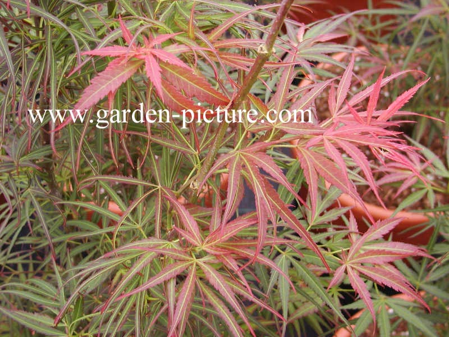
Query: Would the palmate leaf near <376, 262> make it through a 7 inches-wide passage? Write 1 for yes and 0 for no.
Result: 1
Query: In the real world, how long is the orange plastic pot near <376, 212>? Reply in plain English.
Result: Taking its longest dimension, the orange plastic pot near <376, 212> measures about 8.8 inches.
